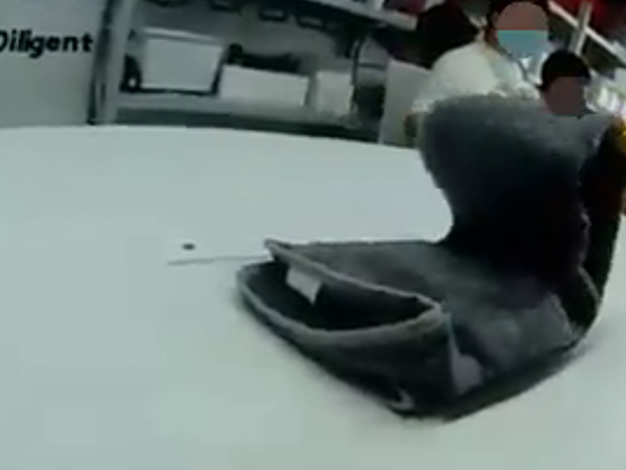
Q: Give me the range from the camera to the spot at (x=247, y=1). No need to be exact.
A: Roughly 254 centimeters from the viewpoint.
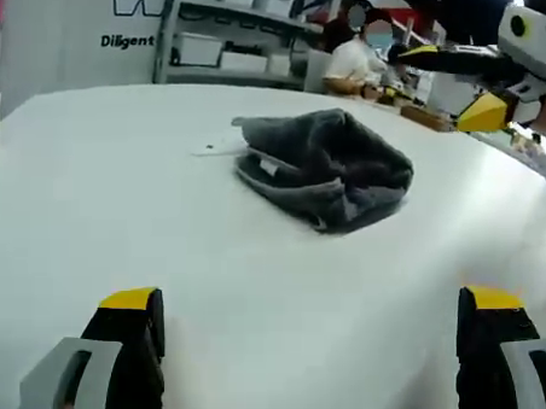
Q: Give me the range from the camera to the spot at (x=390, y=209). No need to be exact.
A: Roughly 29 centimeters from the viewpoint.
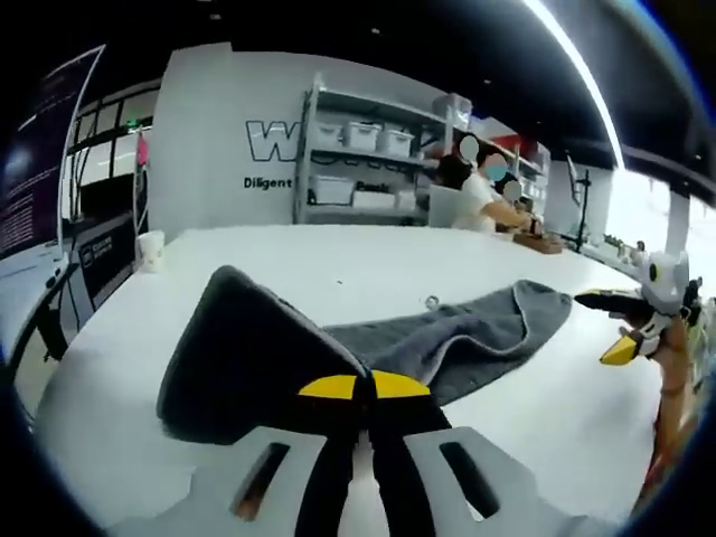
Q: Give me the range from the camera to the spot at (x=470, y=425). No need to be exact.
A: Roughly 17 centimeters from the viewpoint.
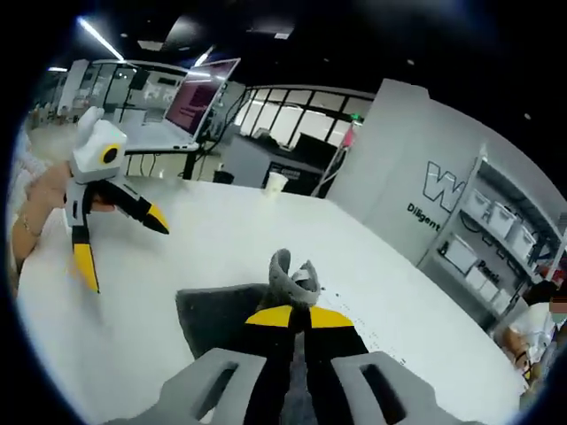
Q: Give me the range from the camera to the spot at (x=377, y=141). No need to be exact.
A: Roughly 227 centimeters from the viewpoint.
